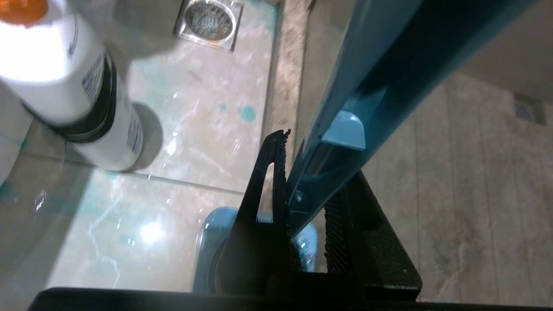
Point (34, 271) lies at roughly 30.5 cm from the camera.
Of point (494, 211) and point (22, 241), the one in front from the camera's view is point (22, 241).
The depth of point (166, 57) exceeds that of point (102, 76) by 19.6 cm.
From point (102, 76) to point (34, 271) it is 24.0 cm.
